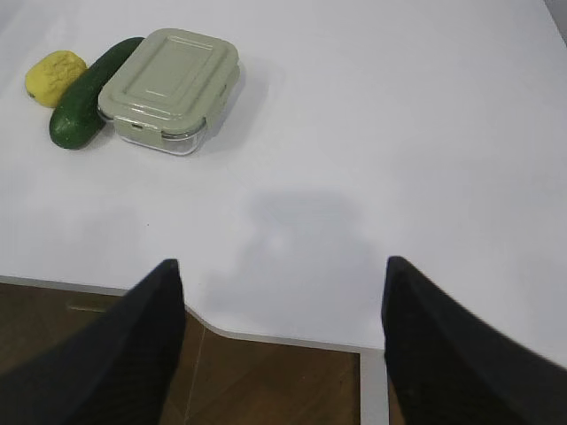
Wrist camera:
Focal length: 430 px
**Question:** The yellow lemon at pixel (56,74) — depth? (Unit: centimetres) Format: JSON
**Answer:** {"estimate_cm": 43.2}

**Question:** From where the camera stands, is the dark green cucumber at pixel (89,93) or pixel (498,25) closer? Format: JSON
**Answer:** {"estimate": "dark green cucumber at pixel (89,93)"}

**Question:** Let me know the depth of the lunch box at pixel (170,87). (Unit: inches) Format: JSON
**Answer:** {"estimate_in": 15.6}

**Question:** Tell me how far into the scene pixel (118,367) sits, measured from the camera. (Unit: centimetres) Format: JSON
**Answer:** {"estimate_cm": 7.8}

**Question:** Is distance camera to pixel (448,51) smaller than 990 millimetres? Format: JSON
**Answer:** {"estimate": true}

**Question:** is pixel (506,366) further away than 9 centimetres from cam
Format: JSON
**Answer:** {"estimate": false}

